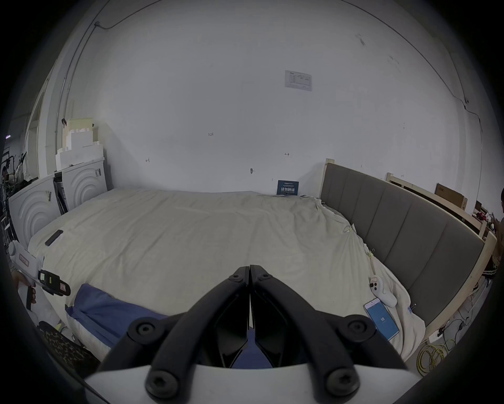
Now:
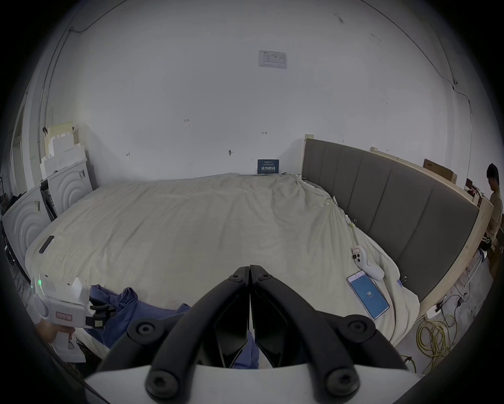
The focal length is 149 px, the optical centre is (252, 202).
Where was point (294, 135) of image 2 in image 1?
[315, 158]
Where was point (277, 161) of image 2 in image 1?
[297, 183]
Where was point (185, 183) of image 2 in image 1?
[205, 197]
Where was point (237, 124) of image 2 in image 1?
[261, 143]
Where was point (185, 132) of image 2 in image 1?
[208, 145]
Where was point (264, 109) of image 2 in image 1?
[288, 130]
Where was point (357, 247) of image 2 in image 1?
[374, 276]
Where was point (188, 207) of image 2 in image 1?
[210, 224]
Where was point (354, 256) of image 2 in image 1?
[371, 285]
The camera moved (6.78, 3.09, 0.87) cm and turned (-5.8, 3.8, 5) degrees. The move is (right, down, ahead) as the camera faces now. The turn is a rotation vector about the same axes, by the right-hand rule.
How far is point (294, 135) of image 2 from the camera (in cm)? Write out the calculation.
Same point in image 1: (315, 158)
Lens distortion: too large to triangulate
Estimated depth ≈ 110.5 cm
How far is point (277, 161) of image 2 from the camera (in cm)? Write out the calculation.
Same point in image 1: (297, 183)
Lens distortion: small
With the camera's turn undone = (297, 183) rotated by (5.8, -3.8, -5) degrees = (285, 164)
Parallax in x = 285 - 277 = 8 px, too small to triangulate
Estimated depth ≈ 119.7 cm
